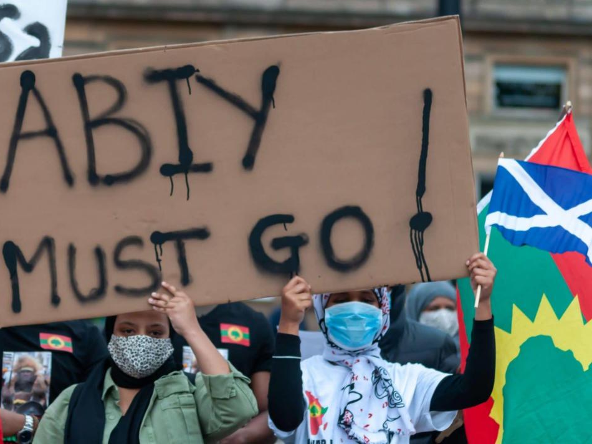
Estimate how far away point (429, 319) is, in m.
11.781
